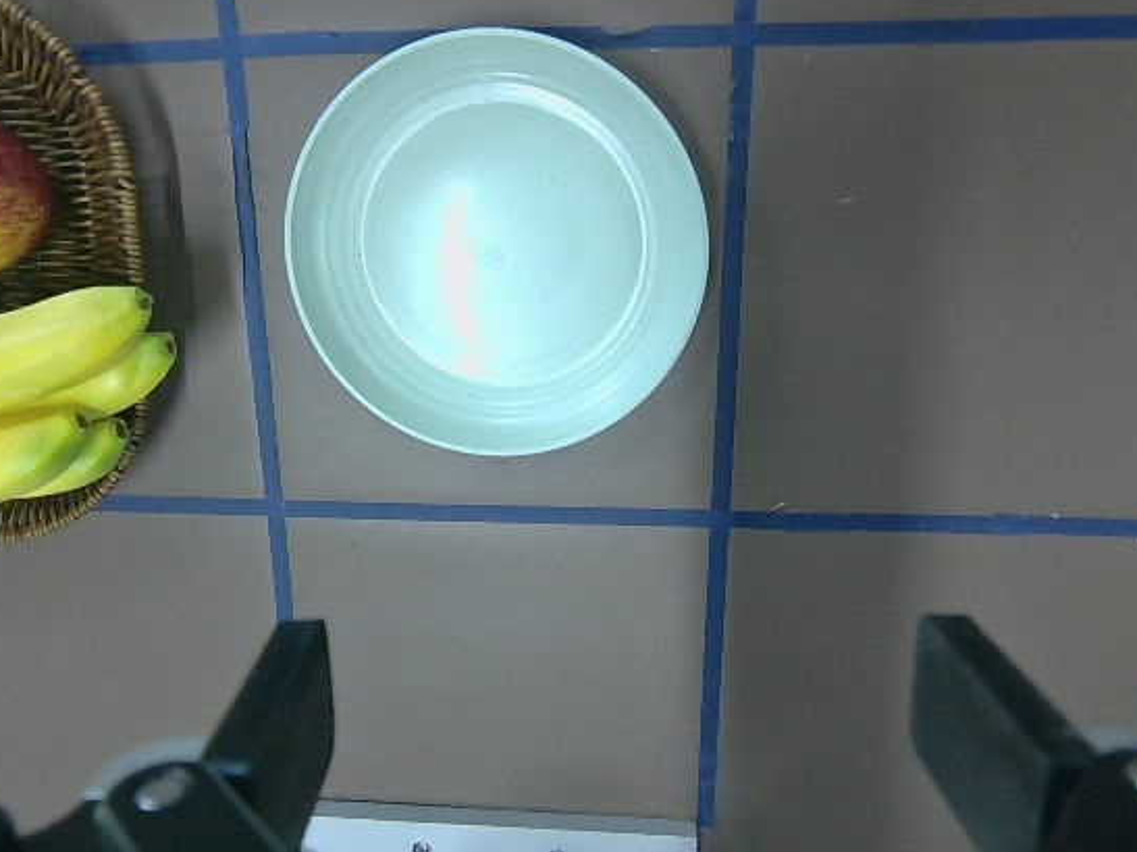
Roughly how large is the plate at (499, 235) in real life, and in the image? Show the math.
Physical size ~ 19.8 cm
Edge pixels: (496, 30), (496, 454)
Size in pixels = 454 - 30 = 424 px
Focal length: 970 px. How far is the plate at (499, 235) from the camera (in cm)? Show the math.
Depth = focal length * physical size / size in pixels = 970 * 19.8 / 424 = 45.3 cm
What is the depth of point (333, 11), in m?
0.451
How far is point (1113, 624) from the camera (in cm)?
50.4
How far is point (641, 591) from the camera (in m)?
0.523
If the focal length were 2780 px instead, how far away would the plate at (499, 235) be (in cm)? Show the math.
Depth = focal length * physical size / size in pixels = 2780 * 19.8 / 424 = 129.8 cm
